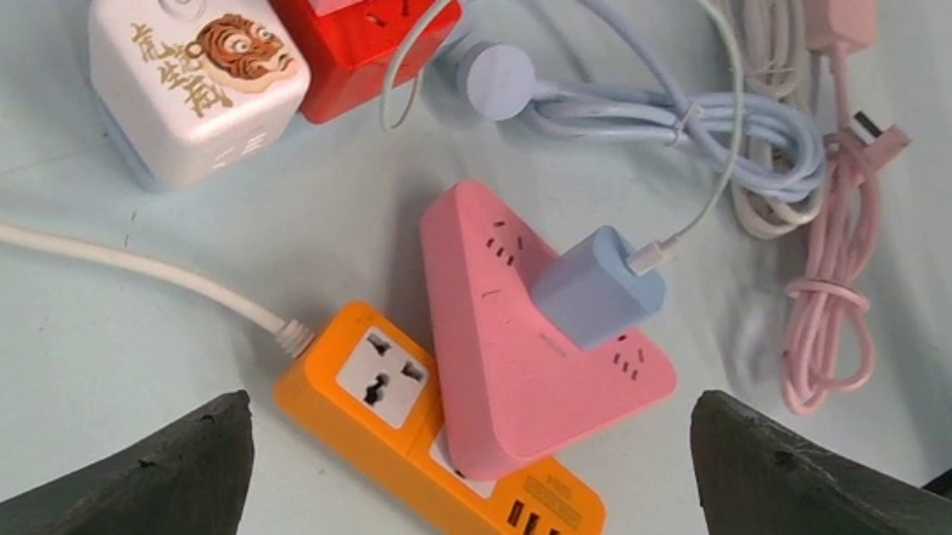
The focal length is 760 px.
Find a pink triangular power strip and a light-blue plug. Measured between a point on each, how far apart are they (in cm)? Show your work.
Pink triangular power strip: at (532, 392), depth ≈ 31.7 cm
Light-blue plug: at (595, 298), depth ≈ 32.4 cm
Offset across the image ≈ 4.8 cm
Depth offset = 32.4 - 31.7 = 0.7 cm
Straight-line distance = √(offset across the image² + depth offset²) = √(4.8² + 0.7²) = 4.9 cm
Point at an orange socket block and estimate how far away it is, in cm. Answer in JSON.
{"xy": [522, 520], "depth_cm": 32.6}
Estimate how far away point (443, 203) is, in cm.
34.5
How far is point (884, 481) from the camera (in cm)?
9.7
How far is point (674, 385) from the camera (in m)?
0.38
